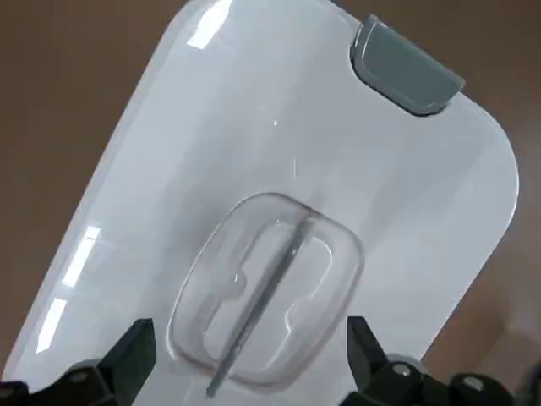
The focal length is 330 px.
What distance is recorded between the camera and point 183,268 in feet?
0.611

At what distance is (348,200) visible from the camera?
0.188m

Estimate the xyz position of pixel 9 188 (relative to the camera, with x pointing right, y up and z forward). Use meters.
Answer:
(-0.137, 0.009, 0.170)

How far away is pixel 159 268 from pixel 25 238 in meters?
0.072

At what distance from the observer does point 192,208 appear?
7.07 inches

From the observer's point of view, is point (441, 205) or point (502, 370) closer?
point (441, 205)

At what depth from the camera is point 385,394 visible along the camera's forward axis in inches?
3.31

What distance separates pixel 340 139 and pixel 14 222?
0.181m

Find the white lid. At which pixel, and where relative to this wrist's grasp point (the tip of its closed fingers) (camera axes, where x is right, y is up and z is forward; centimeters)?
(397, 194), offset (8.2, 6.0, 3.5)

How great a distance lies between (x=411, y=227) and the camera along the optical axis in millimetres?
196

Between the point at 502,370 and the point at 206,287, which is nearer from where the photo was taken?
the point at 206,287

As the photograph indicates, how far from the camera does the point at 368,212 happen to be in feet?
0.627

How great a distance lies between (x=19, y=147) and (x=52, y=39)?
0.057 meters

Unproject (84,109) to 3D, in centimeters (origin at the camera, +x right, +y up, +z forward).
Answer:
(-9.5, 4.9, 16.6)

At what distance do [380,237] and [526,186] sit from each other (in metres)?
0.098

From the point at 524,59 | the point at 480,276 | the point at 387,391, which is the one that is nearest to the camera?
the point at 387,391

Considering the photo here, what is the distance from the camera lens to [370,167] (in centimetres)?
18.5

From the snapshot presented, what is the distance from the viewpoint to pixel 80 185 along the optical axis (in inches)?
6.82
